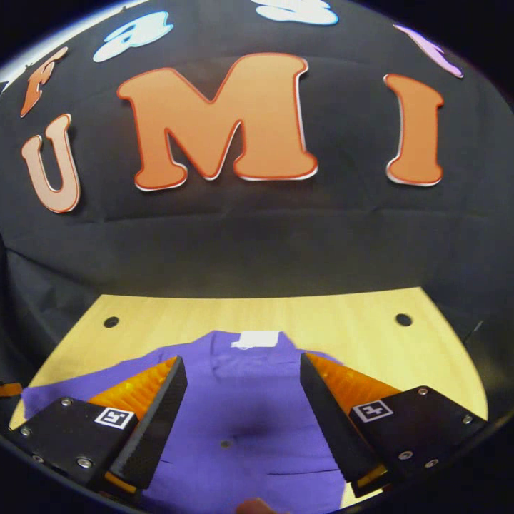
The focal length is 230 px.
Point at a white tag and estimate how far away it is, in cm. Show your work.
Position in the image: (253, 340)
Edge pixels: (238, 340), (277, 340)
Apparent span = 277 − 238 = 39 px
Physical span ≈ 9.1 cm
Distance = focal length × physical span / apparent span = 230 × 9.1 / 39 = 53.7 cm
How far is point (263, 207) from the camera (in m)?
0.457
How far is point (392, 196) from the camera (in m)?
0.391
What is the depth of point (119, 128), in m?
0.350
